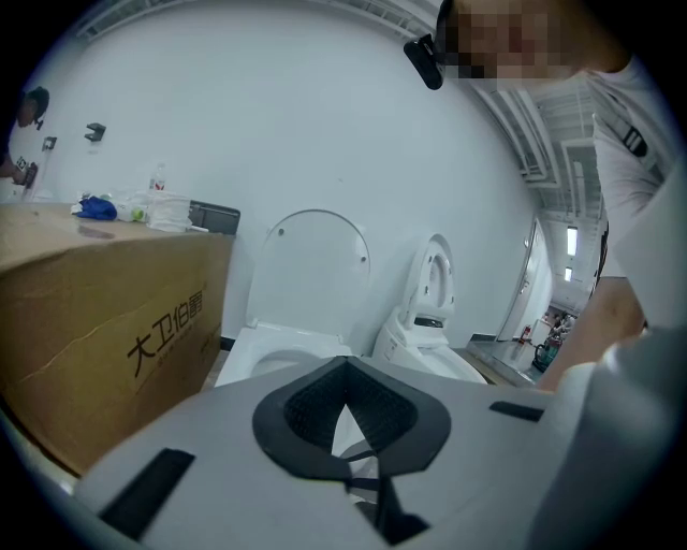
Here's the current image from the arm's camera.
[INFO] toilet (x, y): x=263, y=348
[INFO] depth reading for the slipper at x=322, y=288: Slipper not found
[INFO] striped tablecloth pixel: Can't see any striped tablecloth
